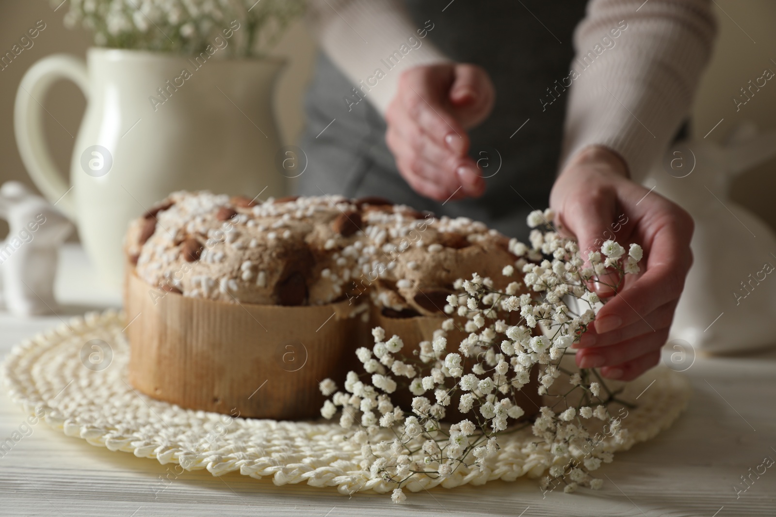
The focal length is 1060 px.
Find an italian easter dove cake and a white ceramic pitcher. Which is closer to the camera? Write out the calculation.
Italian easter dove cake: pixel (283, 294), depth ≈ 56.7 cm
White ceramic pitcher: pixel (151, 136), depth ≈ 80.1 cm
Depths: 56.7 < 80.1
Closer: italian easter dove cake
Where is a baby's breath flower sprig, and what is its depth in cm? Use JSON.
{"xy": [489, 373], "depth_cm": 56.0}
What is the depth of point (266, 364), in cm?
57.0
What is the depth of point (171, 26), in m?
0.795
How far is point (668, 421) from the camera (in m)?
0.585
